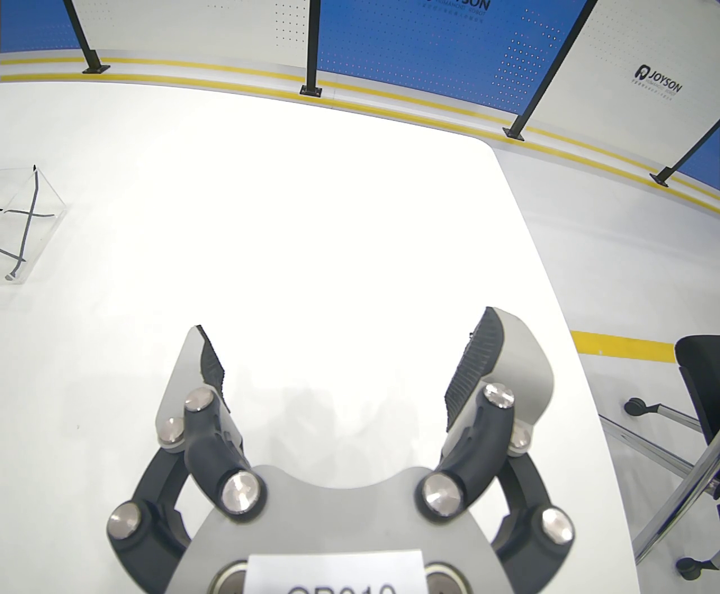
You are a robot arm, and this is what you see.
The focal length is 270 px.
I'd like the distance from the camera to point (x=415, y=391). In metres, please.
0.203 meters
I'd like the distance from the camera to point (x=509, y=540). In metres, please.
0.061 meters
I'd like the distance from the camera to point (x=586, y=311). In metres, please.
1.188 meters
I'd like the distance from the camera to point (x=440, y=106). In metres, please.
1.935 meters
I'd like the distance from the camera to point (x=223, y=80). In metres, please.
1.681 meters
